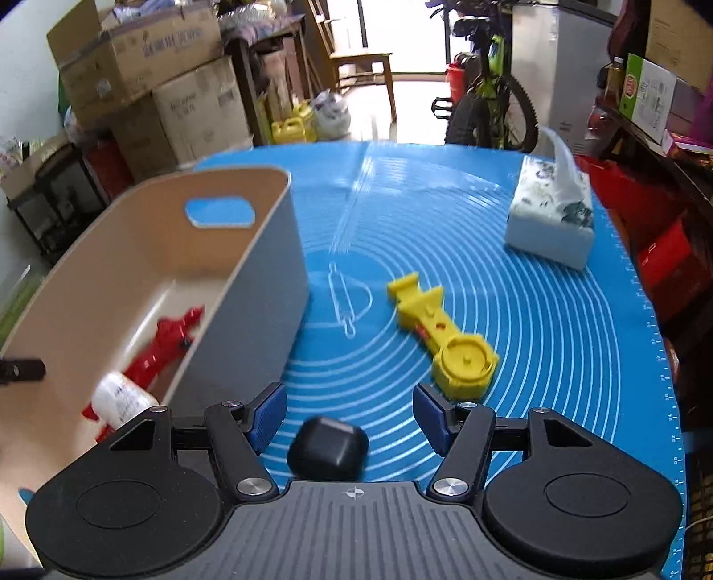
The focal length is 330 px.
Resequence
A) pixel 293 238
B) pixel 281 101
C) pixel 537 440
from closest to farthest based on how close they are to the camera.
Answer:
pixel 537 440 < pixel 293 238 < pixel 281 101

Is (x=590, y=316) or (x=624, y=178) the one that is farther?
(x=624, y=178)

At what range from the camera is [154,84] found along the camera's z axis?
0.585 meters

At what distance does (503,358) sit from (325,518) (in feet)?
0.710

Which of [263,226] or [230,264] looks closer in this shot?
[263,226]

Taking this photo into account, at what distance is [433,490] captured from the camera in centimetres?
5.8

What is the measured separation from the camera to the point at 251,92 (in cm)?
95.5

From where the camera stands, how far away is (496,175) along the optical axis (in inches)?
15.40

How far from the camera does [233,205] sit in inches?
16.35

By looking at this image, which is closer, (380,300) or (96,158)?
(380,300)

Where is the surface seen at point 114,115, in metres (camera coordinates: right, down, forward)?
(-0.691, -0.572, 0.639)

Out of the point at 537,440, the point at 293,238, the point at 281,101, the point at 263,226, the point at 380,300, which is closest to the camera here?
the point at 537,440

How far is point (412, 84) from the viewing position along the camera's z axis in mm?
2203

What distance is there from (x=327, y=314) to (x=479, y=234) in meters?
0.177

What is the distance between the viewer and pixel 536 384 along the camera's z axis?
0.702ft

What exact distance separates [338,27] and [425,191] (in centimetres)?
226.8

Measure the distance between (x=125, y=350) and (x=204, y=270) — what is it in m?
0.116

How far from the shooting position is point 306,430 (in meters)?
0.196

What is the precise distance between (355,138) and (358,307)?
4.977 ft

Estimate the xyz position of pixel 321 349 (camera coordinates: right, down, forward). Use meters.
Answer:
(-0.026, 0.027, 0.256)

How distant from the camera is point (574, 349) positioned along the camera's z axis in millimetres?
226

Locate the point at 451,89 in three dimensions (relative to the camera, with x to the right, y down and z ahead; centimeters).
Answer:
(58.5, -137.1, 163.1)

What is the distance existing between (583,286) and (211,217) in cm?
44.4
